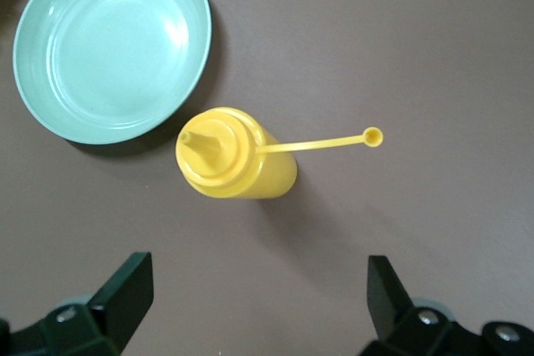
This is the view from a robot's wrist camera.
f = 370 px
the yellow squeeze bottle near (x=230, y=157) z-depth: 17.4 centimetres.
TCP correction for the yellow squeeze bottle near (x=230, y=157): 1.6 centimetres to the left, 4.5 centimetres up.
fingertip approach offset of the mint green plate near (x=111, y=46): 21.5 centimetres.
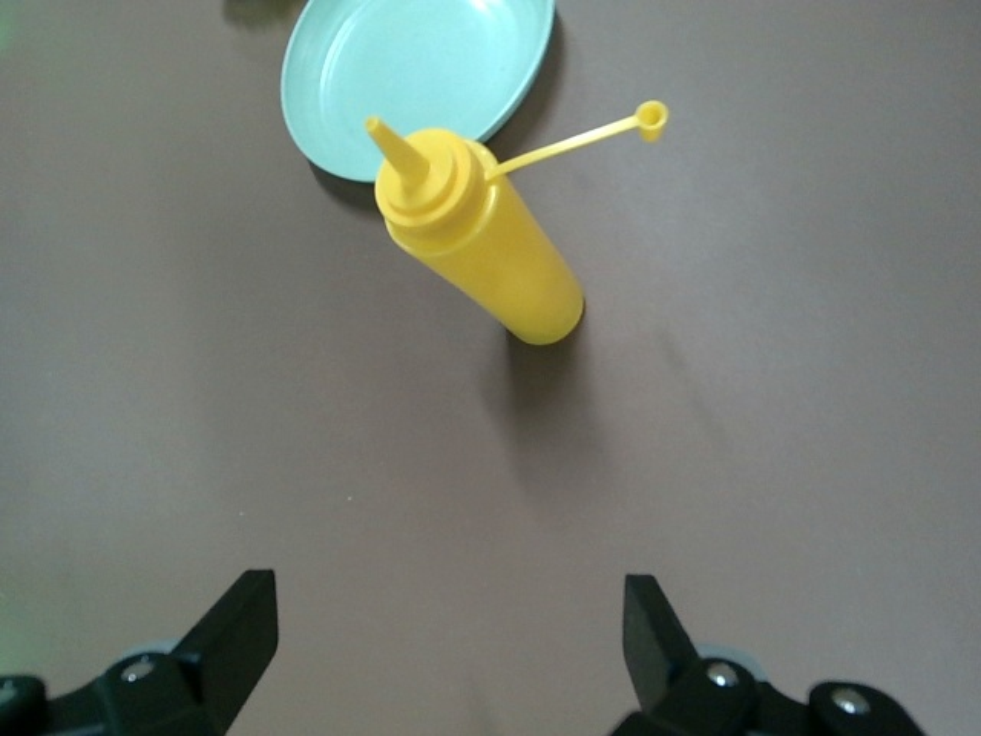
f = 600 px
the yellow squeeze bottle near (x=448, y=200) z-depth: 20.4 centimetres.
TCP correction for the yellow squeeze bottle near (x=448, y=200): 0.5 centimetres to the left, 11.3 centimetres up.
fingertip approach offset of the mint green plate near (x=451, y=65): 26.0 centimetres.
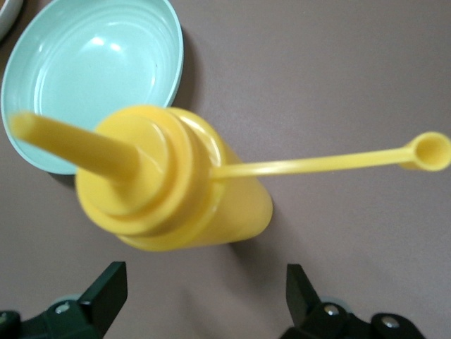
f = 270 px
the mint green plate near (x=89, y=59) z-depth: 28.3 centimetres.
TCP correction for the mint green plate near (x=89, y=59): 13.2 centimetres to the left, 16.1 centimetres up.
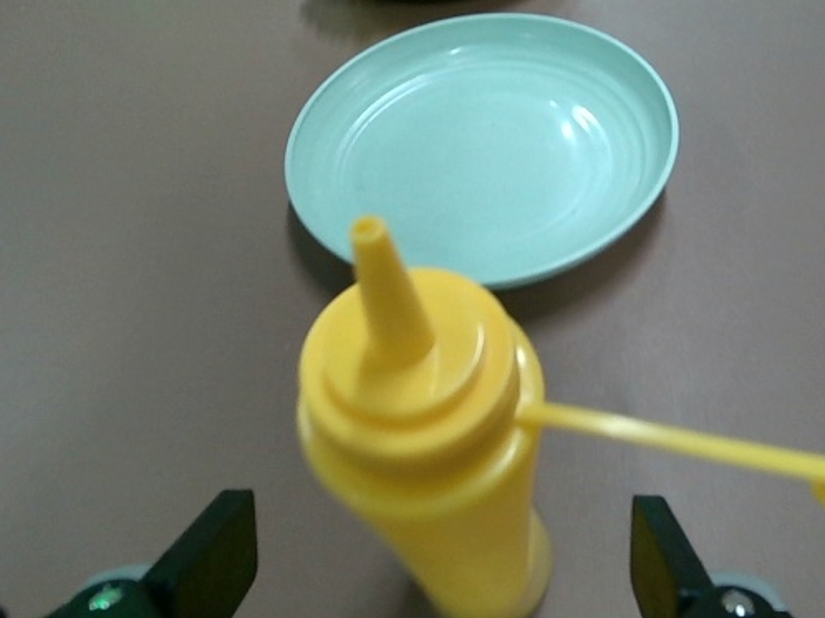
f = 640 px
the mint green plate near (x=511, y=140) z-depth: 34.9 centimetres.
TCP correction for the mint green plate near (x=511, y=140): 2.3 centimetres to the right, 11.1 centimetres up.
